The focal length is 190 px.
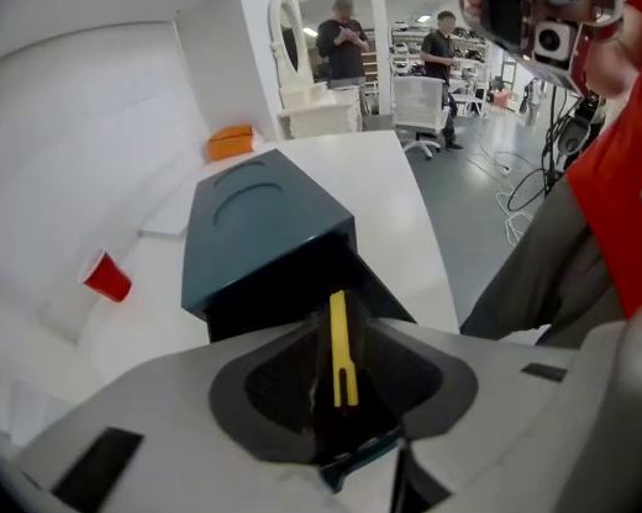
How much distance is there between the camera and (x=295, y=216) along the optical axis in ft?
0.477

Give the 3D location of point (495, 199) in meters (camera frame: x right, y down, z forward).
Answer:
(1.436, -0.436, 1.147)

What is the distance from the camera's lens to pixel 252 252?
0.422 ft

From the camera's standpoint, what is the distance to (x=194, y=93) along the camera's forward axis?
363 millimetres

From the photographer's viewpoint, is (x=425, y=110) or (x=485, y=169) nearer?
(x=425, y=110)

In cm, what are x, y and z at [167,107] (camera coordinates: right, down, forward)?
(-39.8, -36.7, 30.9)

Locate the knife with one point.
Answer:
(341,345)

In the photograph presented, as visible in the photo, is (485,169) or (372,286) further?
(485,169)

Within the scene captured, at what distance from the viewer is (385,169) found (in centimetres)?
28.0

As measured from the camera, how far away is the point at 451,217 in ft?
3.709

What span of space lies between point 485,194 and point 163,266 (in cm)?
193.7

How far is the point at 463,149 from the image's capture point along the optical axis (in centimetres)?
166.4

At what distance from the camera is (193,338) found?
150mm

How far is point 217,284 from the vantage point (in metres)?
0.115

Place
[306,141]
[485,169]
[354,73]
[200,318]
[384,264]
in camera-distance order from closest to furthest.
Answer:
[200,318], [384,264], [306,141], [354,73], [485,169]

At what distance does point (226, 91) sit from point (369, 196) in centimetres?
51.0

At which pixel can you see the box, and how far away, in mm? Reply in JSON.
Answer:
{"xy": [251, 221], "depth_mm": 151}

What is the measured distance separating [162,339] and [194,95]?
0.625m

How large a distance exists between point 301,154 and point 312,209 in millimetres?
293
